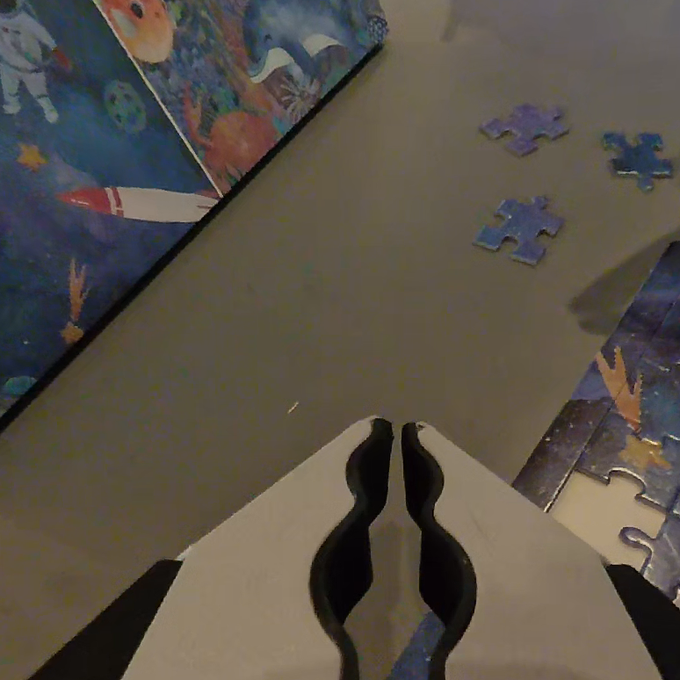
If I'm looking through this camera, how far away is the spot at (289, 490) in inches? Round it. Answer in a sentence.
The depth of the spot at (289, 490) is 4 inches.

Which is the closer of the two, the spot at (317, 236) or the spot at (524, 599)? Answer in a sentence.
For the spot at (317, 236) versus the spot at (524, 599), closer to the camera is the spot at (524, 599).

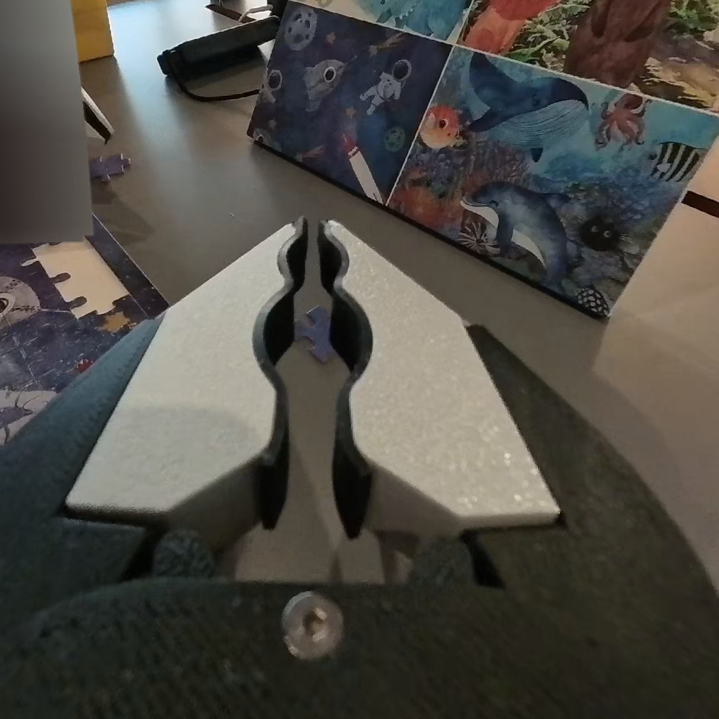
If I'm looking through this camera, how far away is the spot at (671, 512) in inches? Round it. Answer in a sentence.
The depth of the spot at (671, 512) is 9 inches.

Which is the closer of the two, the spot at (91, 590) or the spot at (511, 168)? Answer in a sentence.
For the spot at (91, 590) versus the spot at (511, 168), closer to the camera is the spot at (91, 590).

